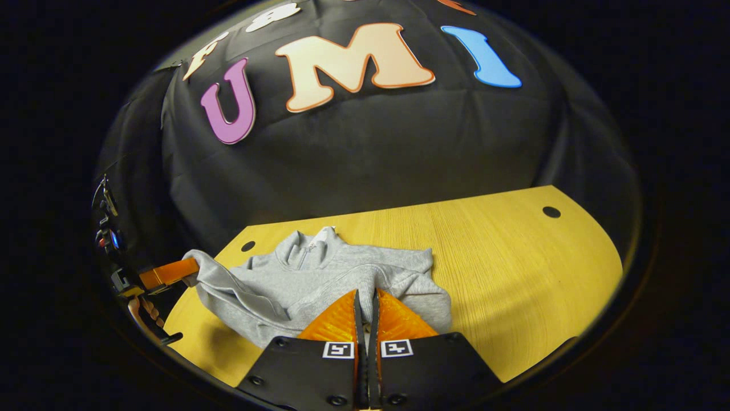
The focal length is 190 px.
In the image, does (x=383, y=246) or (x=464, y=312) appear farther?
(x=383, y=246)

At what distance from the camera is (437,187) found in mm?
476

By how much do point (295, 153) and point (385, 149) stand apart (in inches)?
9.76

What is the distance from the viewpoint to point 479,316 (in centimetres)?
17.6

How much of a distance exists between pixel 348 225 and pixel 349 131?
0.282m

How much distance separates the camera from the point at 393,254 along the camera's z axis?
326 millimetres

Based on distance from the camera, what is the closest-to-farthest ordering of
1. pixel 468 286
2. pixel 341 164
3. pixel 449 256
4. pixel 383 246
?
pixel 468 286
pixel 449 256
pixel 383 246
pixel 341 164

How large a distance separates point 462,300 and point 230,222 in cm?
86.0

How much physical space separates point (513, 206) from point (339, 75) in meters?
0.605

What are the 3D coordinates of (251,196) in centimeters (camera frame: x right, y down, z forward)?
(-40.3, -5.8, 55.7)

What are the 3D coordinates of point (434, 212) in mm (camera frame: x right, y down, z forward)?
(183, 6, 457)

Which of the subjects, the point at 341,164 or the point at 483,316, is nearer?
the point at 483,316

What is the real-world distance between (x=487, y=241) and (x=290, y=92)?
624 mm

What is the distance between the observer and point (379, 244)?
0.395 metres

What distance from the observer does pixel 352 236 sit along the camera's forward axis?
44.8 cm

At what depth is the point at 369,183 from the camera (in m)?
0.493

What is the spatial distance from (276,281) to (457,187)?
52.3 cm

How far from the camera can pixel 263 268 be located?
0.362 m

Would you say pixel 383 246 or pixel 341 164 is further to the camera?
pixel 341 164

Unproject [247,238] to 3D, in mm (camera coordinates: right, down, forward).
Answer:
(-426, 114, 556)

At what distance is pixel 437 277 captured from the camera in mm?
273

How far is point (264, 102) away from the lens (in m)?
0.373

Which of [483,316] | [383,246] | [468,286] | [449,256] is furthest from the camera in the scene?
[383,246]
